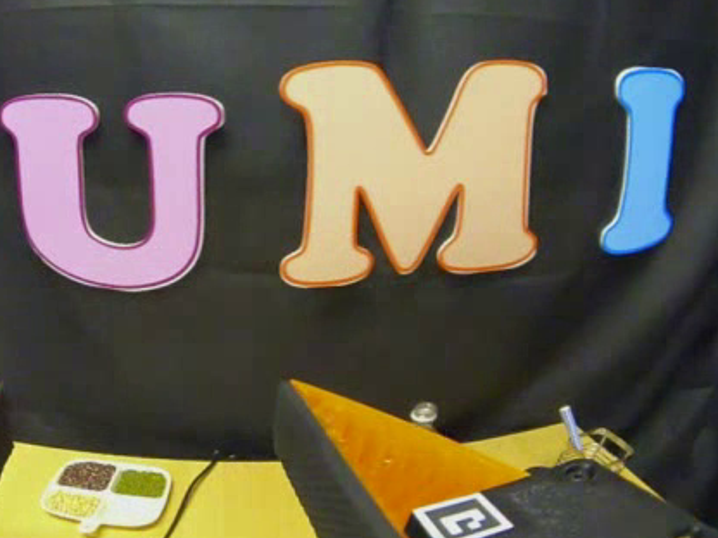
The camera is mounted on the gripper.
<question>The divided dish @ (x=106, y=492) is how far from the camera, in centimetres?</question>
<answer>62.1 cm</answer>
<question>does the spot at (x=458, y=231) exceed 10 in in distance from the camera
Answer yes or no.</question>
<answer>yes</answer>
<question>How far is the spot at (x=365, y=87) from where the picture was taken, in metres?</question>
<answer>0.638 m</answer>
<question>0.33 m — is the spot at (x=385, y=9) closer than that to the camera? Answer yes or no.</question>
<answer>no</answer>
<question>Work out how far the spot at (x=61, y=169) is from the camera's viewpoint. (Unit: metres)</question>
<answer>0.622 m</answer>
